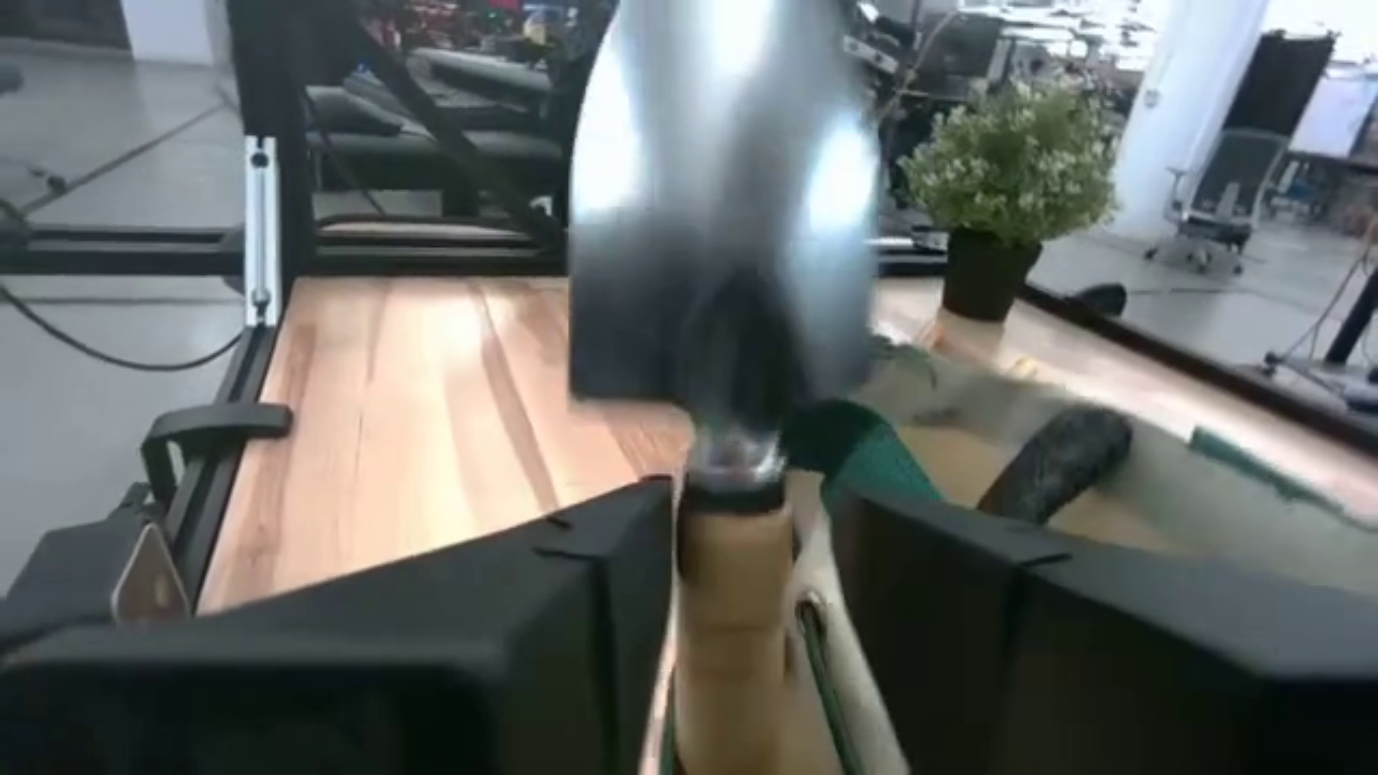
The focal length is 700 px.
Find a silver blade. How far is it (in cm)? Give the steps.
Pixel: (724, 143)
Endpoints: (572, 208), (875, 214)
Apparent span = sqrt((875 - 572)**2 + (214 - 208)**2) = 303 px
Real span ~ 4.4 cm
Distance = focal length * real span / apparent span = 700 * 4.4 / 303 = 10.2 cm
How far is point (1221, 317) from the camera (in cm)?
383.4
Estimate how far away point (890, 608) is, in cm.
8.2
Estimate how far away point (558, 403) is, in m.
0.428
